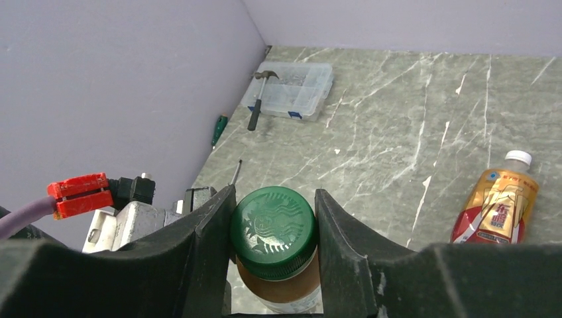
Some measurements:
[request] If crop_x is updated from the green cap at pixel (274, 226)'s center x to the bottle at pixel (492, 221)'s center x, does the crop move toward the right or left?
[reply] Right.
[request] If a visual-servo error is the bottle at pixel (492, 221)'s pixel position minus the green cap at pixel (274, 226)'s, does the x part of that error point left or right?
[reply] Right.
